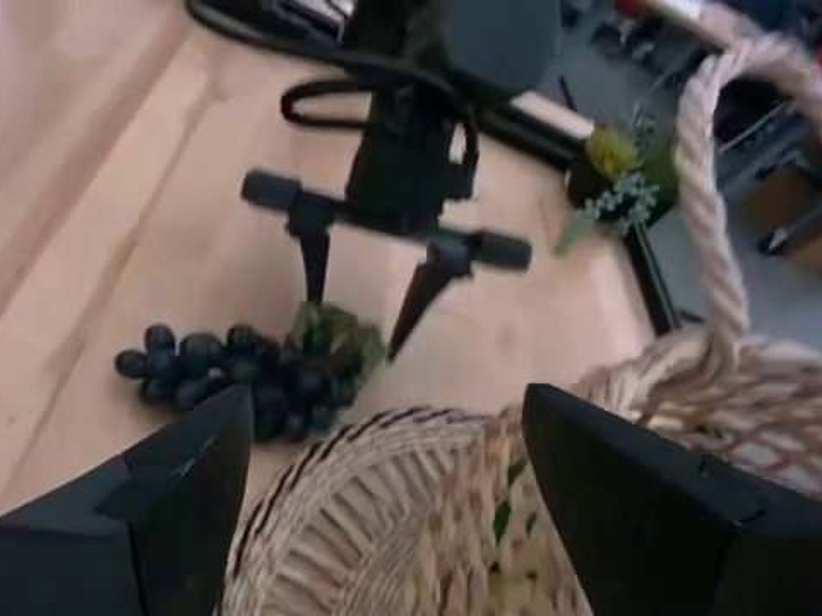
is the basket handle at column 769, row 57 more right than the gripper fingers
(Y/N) Y
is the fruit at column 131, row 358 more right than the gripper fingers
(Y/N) N
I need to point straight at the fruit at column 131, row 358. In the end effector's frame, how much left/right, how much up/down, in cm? left: 11.9, down: 7.3
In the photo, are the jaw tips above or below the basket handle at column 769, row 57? below
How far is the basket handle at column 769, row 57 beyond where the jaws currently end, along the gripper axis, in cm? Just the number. 12.7
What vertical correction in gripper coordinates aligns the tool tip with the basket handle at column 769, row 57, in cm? up: 7.3
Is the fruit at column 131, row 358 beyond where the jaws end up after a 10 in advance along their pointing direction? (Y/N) N
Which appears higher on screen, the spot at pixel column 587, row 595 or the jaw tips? the jaw tips
